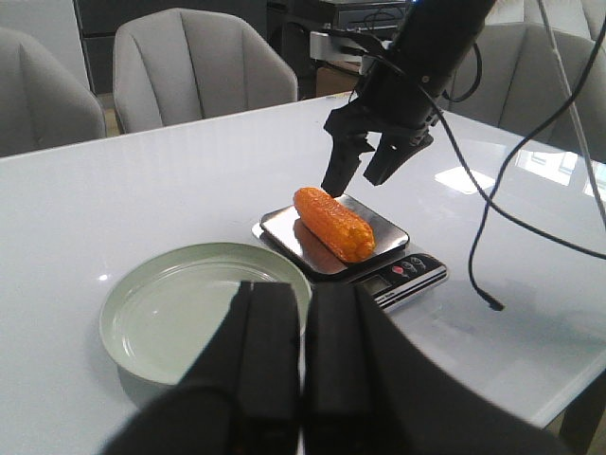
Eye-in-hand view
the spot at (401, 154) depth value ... 444 mm
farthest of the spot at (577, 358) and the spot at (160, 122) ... the spot at (160, 122)
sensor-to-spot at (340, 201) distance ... 603 mm
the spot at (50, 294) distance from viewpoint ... 490 mm
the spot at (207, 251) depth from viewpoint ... 527 mm
